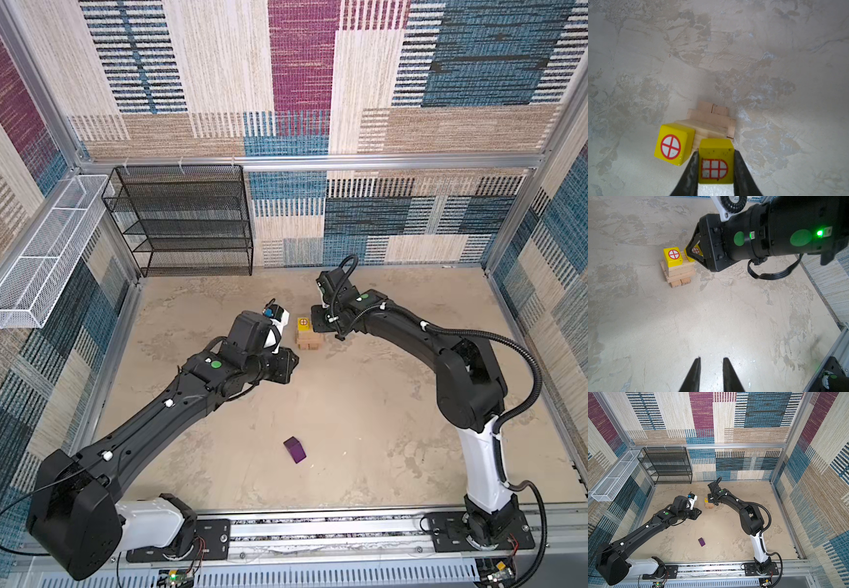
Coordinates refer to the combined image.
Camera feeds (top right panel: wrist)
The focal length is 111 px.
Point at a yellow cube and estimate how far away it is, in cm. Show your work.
Position in the image: (672, 144)
Opposite edges: (657, 139), (691, 148)
Size in the image = √((691 − 657)² + (148 − 139)²) = 35 px
Actual size ≈ 3.3 cm
Depth = focal length × actual size ÷ size in the image = 111 × 3.3 ÷ 35 = 10.5 cm
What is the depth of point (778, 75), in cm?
17.8
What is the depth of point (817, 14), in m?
0.177
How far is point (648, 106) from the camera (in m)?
0.219
